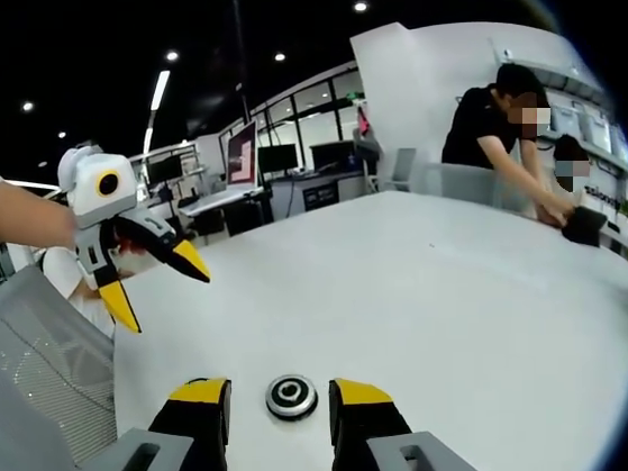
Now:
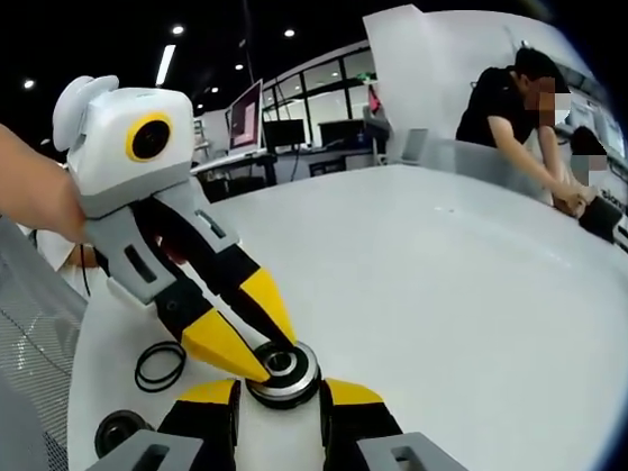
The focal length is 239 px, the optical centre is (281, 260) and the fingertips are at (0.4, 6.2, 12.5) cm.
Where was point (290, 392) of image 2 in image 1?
[298, 409]
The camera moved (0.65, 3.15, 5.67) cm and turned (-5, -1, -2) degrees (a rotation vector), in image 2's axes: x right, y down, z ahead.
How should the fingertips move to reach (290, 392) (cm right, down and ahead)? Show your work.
In image 1: (298, 409)
Lens distortion: too large to triangulate
Estimated depth: about 10.7 cm
Right of the camera: about 0.5 cm
Down from the camera: about 6.6 cm
From the fingertips = (right, down, depth) - fingertips = (0.5, 6.6, 10.7) - (0.4, 6.2, 12.5) = (0.1, 0.4, -1.8) cm
Between the fingers? yes
